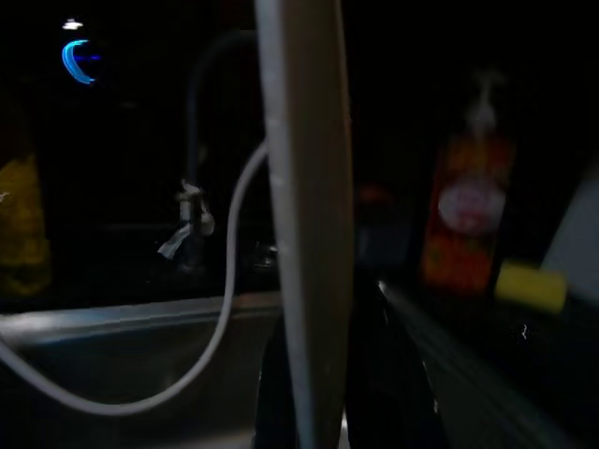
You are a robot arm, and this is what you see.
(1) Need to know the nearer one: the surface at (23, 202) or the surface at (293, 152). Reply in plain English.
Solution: The nearer one is the surface at (293, 152).
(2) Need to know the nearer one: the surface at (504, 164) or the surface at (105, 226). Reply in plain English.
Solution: The nearer one is the surface at (504, 164).
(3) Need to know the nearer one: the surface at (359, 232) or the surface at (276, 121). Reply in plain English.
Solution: The nearer one is the surface at (276, 121).
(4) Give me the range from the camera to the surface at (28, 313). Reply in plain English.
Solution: It's about 40.6 centimeters away.
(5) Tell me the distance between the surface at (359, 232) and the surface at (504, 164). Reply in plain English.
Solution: 19.4 centimeters
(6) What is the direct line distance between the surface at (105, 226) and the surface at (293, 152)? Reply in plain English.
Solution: My estimate is 50.4 centimeters.
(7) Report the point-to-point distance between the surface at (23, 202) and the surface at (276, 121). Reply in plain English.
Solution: Roughly 45.1 centimeters in a straight line.
